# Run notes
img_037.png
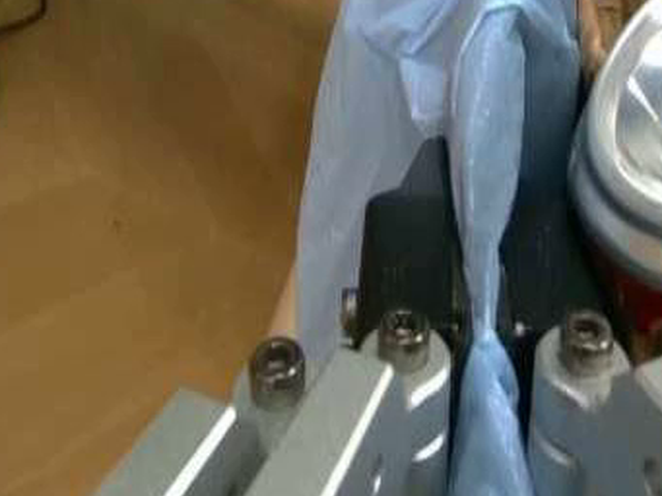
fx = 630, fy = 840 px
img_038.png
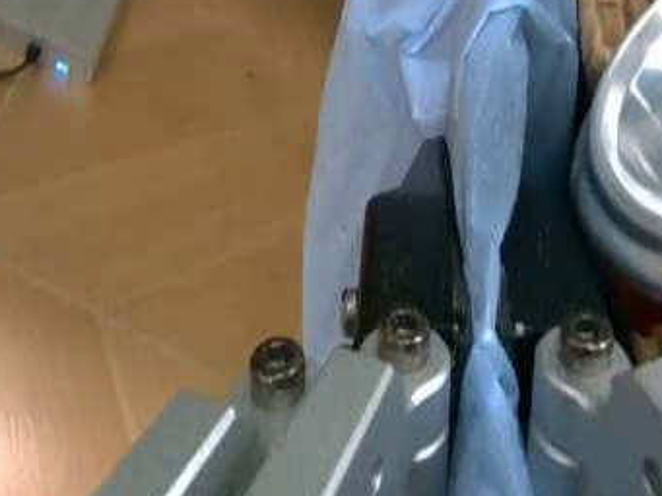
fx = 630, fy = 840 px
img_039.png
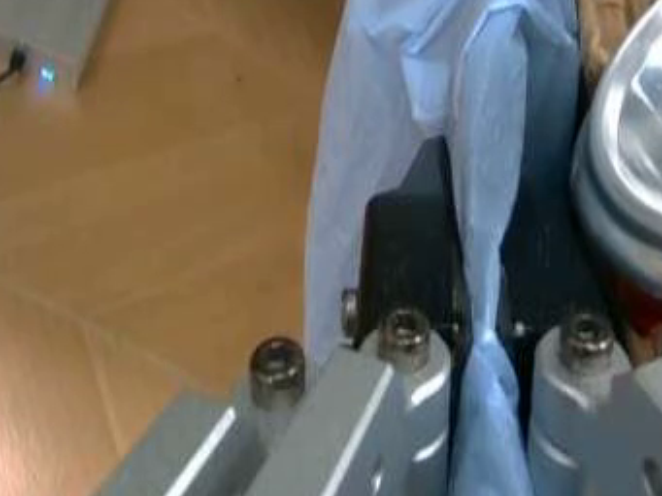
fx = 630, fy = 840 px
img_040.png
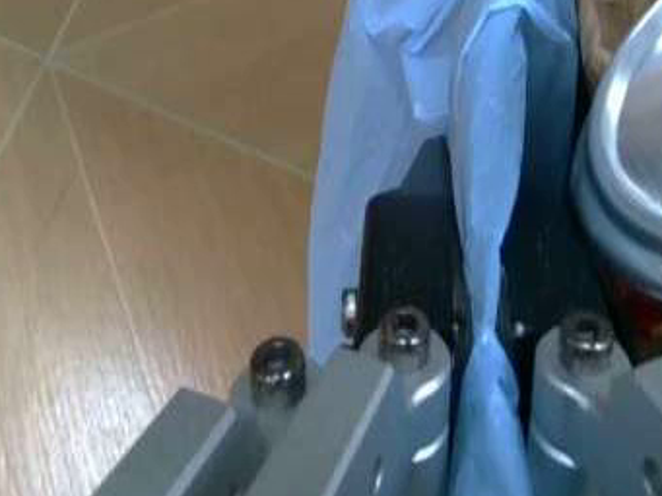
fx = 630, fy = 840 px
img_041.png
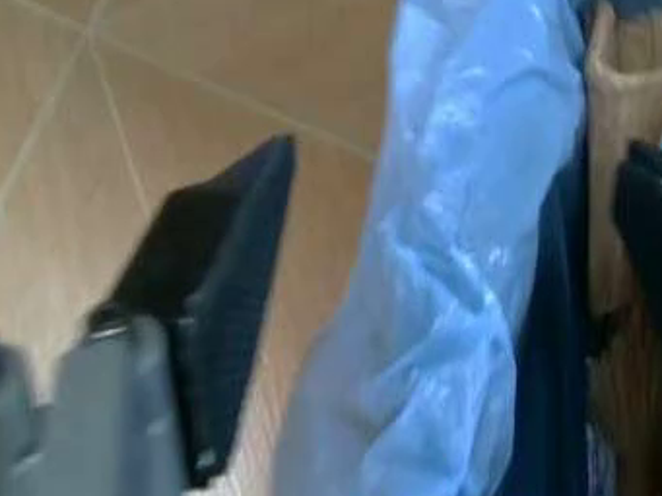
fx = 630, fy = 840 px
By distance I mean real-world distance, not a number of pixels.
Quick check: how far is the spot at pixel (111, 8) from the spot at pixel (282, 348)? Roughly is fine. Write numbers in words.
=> Twenty centimetres.
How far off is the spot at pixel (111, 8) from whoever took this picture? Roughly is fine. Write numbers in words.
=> Forty-one centimetres.
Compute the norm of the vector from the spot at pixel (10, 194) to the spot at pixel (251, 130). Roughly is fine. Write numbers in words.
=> Fourteen centimetres.
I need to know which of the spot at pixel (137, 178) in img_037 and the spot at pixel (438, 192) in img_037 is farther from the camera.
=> The spot at pixel (137, 178) in img_037.
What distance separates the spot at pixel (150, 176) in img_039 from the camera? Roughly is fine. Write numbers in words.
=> Ninety centimetres.
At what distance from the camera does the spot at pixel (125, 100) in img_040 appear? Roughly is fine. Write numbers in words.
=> Forty-two centimetres.
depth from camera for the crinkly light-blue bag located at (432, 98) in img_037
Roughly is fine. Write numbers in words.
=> Twelve centimetres.
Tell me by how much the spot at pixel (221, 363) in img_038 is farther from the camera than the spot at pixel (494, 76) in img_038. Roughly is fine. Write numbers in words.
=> Seventy-six centimetres.
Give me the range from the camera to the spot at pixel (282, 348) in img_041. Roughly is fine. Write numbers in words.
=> Thirty-seven centimetres.
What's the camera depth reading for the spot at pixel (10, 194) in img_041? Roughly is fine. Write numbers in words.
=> Thirty-eight centimetres.
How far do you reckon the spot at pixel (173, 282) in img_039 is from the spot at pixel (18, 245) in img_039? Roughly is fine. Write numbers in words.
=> Eighteen centimetres.
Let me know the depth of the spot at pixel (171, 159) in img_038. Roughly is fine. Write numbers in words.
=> Ninety-one centimetres.
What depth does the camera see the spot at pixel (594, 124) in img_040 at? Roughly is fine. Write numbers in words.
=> Eleven centimetres.
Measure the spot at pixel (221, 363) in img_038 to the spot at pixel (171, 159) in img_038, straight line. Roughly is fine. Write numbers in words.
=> Twenty-three centimetres.
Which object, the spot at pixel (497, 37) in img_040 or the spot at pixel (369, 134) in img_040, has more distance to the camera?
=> The spot at pixel (369, 134) in img_040.
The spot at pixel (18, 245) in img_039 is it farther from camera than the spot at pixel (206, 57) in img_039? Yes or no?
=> No.
